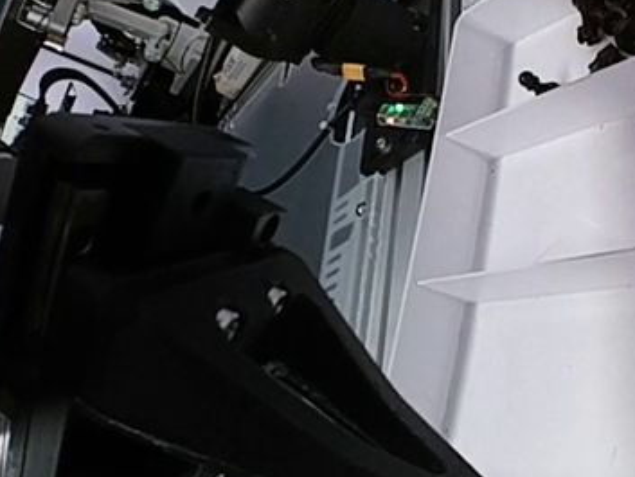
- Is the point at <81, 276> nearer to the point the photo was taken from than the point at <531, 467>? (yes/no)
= Yes
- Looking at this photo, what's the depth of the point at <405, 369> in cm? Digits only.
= 27.6
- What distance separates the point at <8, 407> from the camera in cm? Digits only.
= 10.6
